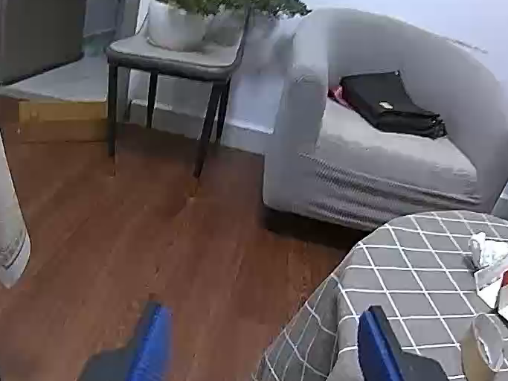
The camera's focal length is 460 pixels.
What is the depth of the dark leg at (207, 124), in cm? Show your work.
Actual size: about 31.2 cm
Edges: (195, 178), (217, 84)
Apparent size = sqrt((217 - 195)^2 + (178 - 84)^2) = 97 px
Depth = focal length * actual size / apparent size = 460 * 31.2 / 97 = 148.0 cm
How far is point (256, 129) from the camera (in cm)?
186.6
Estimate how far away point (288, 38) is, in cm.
169.0
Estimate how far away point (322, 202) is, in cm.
126.9
